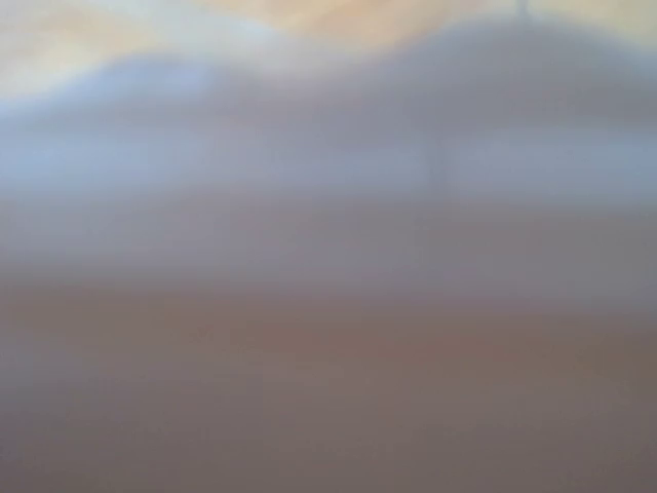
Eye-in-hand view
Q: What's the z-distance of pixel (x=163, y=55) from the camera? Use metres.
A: 0.188 m
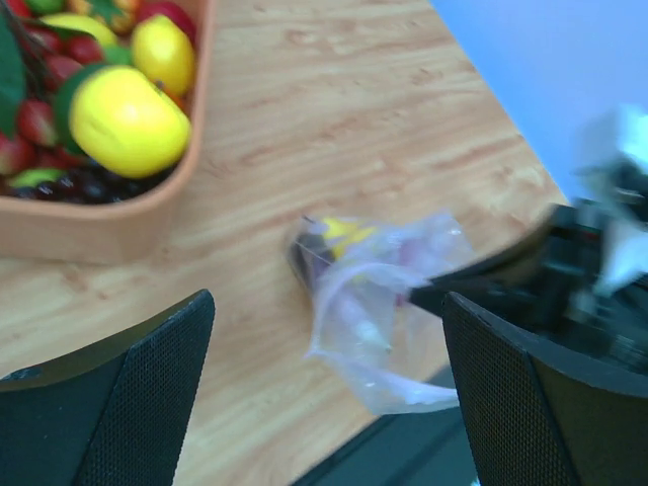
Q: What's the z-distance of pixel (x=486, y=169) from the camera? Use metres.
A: 0.693 m
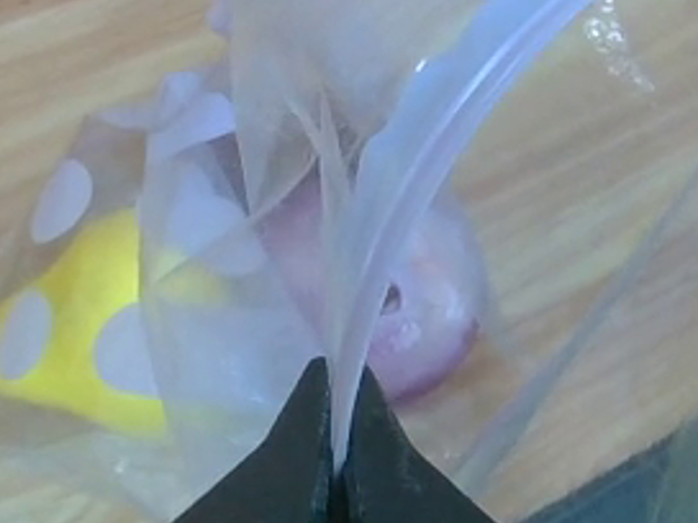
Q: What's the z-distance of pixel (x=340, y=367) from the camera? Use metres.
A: 0.127 m
